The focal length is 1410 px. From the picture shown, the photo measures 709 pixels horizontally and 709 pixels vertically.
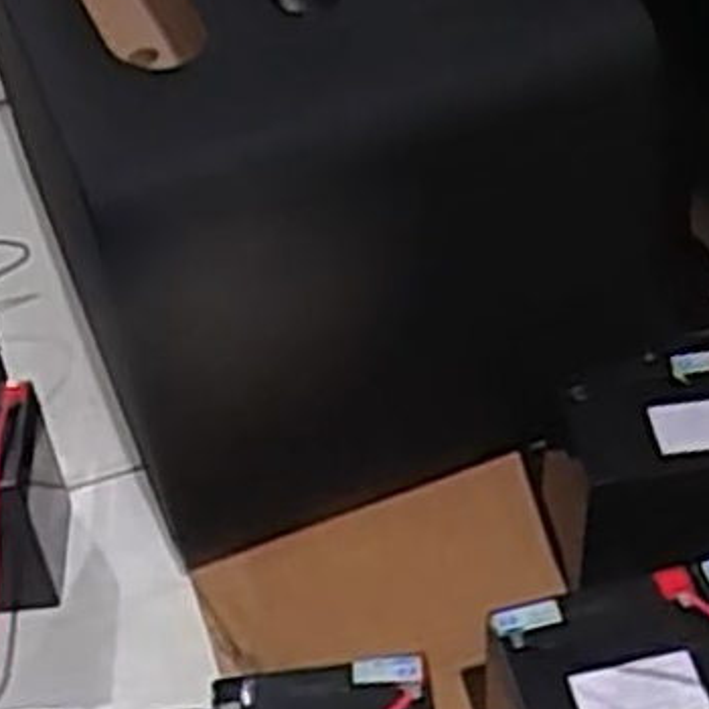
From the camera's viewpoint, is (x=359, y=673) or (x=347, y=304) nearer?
(x=359, y=673)

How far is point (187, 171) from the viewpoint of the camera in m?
0.62

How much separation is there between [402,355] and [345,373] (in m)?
0.04

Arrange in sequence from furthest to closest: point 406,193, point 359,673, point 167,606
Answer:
point 167,606 → point 406,193 → point 359,673

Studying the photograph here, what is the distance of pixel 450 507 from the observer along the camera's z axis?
0.76 metres

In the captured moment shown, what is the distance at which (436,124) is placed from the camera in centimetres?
62.8

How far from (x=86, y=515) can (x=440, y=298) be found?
0.23 m

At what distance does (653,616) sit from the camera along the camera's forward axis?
0.60 meters

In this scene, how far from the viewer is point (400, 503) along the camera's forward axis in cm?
76.3

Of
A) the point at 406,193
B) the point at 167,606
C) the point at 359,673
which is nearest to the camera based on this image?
the point at 359,673

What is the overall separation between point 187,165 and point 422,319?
0.20 meters

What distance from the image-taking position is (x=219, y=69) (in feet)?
2.02

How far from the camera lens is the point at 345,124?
61.1cm

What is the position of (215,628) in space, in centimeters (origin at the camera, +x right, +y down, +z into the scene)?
(-6.9, 13.6, 71.4)

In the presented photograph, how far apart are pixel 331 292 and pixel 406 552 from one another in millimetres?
141

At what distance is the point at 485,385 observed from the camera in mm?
813

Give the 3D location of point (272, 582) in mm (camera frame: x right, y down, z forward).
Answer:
(-42, 115, 730)

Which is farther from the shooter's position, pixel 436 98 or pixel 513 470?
pixel 513 470

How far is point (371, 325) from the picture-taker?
75.6cm

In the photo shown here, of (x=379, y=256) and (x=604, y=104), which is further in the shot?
(x=379, y=256)

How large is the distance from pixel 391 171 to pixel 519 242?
0.10 m

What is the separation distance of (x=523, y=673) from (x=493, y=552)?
0.15 meters

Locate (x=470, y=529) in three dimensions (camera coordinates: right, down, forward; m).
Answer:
(0.061, 0.091, 0.751)
